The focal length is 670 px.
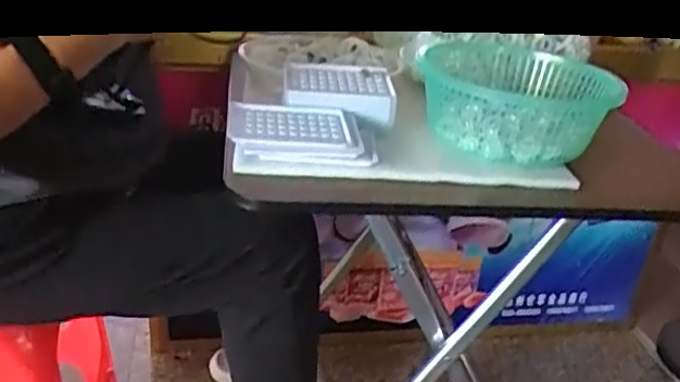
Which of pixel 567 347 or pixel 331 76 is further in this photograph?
pixel 567 347

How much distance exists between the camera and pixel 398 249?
793 millimetres

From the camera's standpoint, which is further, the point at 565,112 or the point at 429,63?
the point at 429,63

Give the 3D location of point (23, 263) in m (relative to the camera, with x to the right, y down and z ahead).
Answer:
(-0.360, 0.082, 0.760)

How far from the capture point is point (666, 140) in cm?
146.2

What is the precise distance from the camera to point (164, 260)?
0.813 m

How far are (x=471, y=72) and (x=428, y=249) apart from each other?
52.9cm

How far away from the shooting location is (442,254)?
1440mm

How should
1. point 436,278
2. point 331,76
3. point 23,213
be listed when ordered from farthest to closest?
point 436,278
point 331,76
point 23,213

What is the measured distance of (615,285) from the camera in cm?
161.2

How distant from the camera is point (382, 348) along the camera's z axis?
1471 mm

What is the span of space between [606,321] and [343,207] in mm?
1197

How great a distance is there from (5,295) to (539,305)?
1200 millimetres

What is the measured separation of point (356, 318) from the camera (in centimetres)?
151.9

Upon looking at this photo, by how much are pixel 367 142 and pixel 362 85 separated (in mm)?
88

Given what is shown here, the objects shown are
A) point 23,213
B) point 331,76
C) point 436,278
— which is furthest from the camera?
point 436,278

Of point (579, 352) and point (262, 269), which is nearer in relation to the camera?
point (262, 269)

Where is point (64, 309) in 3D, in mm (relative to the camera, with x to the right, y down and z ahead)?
(-339, 146, 821)

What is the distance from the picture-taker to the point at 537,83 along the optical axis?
800 millimetres

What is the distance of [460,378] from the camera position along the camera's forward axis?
1396 mm

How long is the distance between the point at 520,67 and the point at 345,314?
2.511 feet

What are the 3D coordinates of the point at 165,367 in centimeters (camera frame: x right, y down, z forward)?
(-36.7, 37.1, 140.5)

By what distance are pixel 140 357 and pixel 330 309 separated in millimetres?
425
